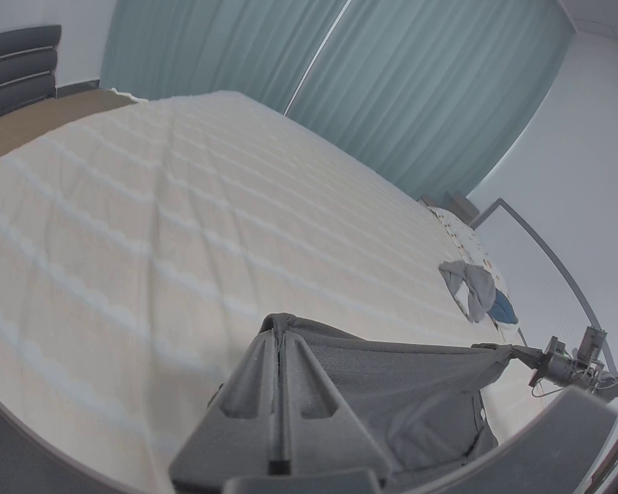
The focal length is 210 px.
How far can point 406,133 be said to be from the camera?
53.15 inches

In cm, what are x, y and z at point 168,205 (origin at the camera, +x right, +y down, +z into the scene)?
(-19.7, -5.7, 25.3)

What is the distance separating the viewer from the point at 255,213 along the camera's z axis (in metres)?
0.35

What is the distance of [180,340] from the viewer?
6.65 inches

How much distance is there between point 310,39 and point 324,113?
496 mm

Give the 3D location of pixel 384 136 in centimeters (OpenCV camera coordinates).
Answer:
(56.3, -77.6, 137.0)

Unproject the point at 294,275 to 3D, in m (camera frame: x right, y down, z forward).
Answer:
(-0.022, 0.043, 0.311)

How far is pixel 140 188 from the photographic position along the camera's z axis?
0.782 ft

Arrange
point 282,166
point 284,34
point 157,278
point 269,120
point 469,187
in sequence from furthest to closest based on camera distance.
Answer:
point 469,187
point 284,34
point 269,120
point 282,166
point 157,278

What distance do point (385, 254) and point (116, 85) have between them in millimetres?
2224

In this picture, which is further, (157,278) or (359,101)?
(359,101)

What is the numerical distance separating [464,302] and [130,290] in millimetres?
820

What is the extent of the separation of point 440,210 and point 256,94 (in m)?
1.53

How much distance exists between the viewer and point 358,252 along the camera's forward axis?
460 millimetres

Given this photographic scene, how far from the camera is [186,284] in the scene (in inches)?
8.14

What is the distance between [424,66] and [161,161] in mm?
1633

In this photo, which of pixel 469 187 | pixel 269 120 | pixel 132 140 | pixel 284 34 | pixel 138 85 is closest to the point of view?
pixel 132 140

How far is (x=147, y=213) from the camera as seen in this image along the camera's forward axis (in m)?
0.22

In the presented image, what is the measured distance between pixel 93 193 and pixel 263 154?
0.43m

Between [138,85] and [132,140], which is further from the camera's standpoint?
[138,85]

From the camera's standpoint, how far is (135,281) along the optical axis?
17.0cm

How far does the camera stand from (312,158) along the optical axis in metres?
0.74

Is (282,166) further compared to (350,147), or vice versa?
(350,147)
